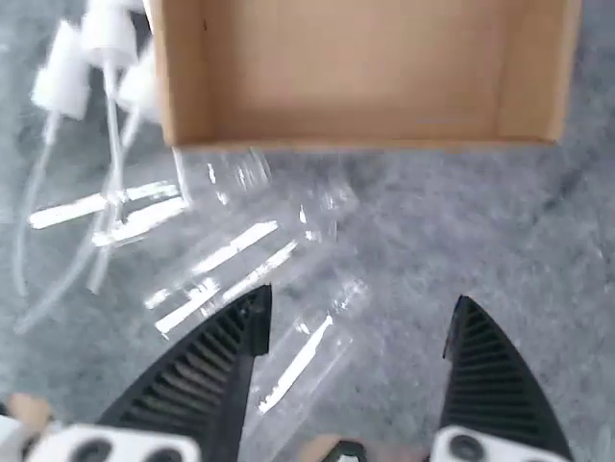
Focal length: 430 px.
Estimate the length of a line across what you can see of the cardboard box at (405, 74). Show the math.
Physical span ≈ 16.3 cm
Edges: (157, 74), (571, 74)
Span in the image = 571 − 157 = 414 px
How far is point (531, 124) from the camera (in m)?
0.184
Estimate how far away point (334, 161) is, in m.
0.227
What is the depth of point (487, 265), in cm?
23.4
